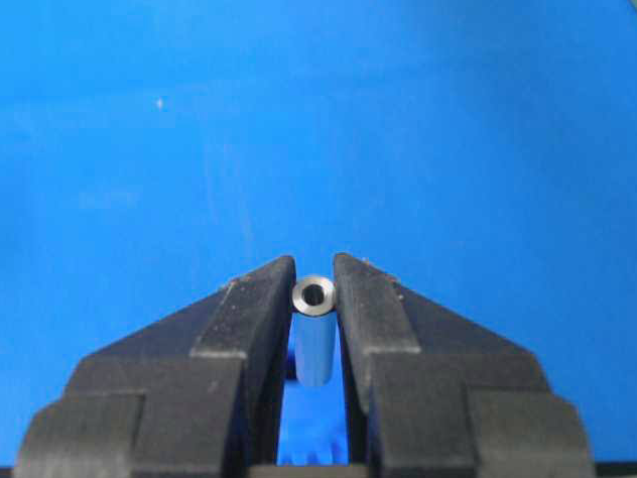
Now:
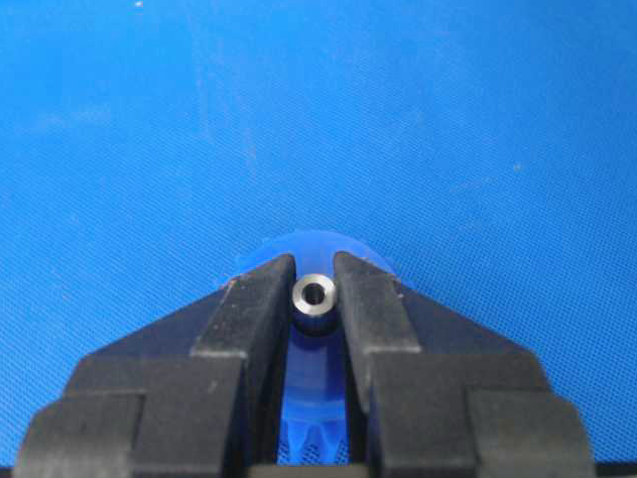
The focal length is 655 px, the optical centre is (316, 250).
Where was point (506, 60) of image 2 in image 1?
[455, 152]
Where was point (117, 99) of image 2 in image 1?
[140, 183]
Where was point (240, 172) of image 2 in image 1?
[238, 244]
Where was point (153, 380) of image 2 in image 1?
on the gripper
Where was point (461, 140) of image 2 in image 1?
[416, 219]
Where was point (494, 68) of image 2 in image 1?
[445, 159]
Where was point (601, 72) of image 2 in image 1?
[532, 163]
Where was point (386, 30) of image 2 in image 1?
[359, 127]
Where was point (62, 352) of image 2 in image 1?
hidden
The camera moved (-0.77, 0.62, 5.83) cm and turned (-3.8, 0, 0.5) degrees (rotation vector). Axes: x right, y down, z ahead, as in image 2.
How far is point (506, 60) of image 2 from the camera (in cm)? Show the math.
In image 1: (455, 152)
Lens distortion: small
Without the rotation = (455, 152) rotated by (3.8, 0, -0.5) degrees = (456, 106)
Parallax in x = 456 - 506 = -50 px
Pixels from centre = 456 - 316 = 140 px
Depth = (focal length * move right - pixels from centre * move ahead) / parallax = (655 * (-0.77) - 140 * 5.83) / (-50) = (-504.35 - 816.2) / (-50) = -1320.55 / (-50) = 26.4 cm
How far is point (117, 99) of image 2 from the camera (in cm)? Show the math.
In image 1: (140, 183)
Lens distortion: small
Without the rotation = (140, 183) rotated by (3.8, 0, -0.5) degrees = (138, 140)
Parallax in y = 140 - 99 = 41 px
Pixels from centre = 140 - 250 = -110 px
Depth = (focal length * move down - pixels from centre * move ahead) / parallax = (655 * 0.62 - (-110) * 5.83) / 41 = (406.1 - (-641.3)) / 41 = 1047.4 / 41 = 25.5 cm
